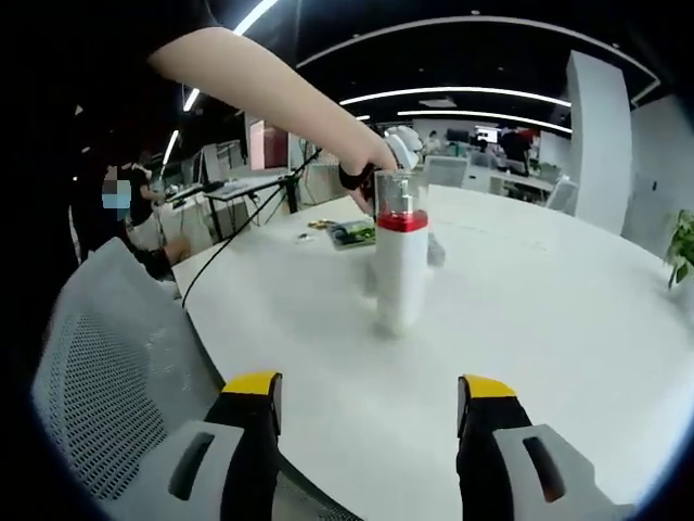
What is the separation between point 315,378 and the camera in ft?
0.651

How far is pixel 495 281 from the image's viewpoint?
318 millimetres

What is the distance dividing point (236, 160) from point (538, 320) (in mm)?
5278

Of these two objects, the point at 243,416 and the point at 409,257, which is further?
the point at 409,257

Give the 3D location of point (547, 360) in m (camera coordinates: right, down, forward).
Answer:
(0.207, 0.101, 0.175)

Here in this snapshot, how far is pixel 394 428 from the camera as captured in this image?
15.0 centimetres

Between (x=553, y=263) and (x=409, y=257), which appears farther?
(x=553, y=263)

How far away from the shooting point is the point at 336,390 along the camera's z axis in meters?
0.187

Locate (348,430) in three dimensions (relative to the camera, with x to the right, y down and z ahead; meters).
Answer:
(-0.009, 0.128, 0.151)

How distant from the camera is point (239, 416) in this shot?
63 millimetres

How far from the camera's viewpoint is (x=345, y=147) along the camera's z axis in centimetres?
24.6

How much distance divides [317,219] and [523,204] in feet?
2.873

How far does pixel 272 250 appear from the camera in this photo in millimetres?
474

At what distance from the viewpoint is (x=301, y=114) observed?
0.198m

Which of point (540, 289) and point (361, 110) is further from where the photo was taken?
point (361, 110)

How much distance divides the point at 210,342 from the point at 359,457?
22.4 centimetres

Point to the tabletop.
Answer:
(564, 315)

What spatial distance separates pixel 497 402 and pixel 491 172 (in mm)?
2893
